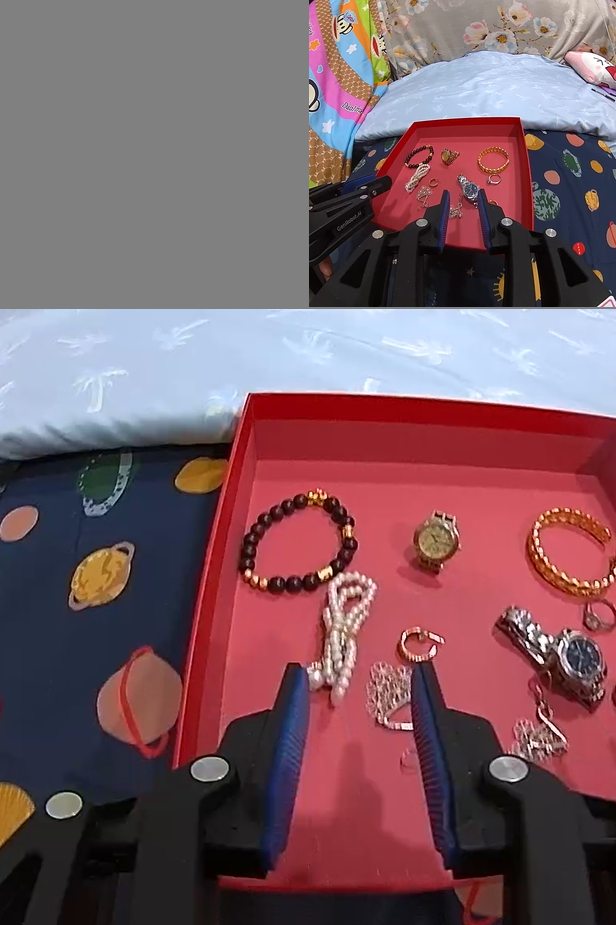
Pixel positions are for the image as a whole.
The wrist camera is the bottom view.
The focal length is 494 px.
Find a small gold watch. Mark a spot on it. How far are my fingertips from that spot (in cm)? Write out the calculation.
Where the fingertips would meet: pixel (357, 675), depth ~ 13.1 cm
Small gold watch: pixel (436, 539), depth ~ 23.6 cm
Forward = object depth - fingertip depth = 23.6 - 13.1 = 10.5 cm
Right of the fingertips ~ 3.8 cm
Down from the fingertips ~ -3.9 cm
Distance = sqrt(forward**2 + right**2 + down**2) = sqrt(10.5**2 + 3.8**2 + (-3.9)**2) = 11.8 cm
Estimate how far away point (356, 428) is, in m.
0.279
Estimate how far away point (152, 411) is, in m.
0.269
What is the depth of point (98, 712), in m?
0.184
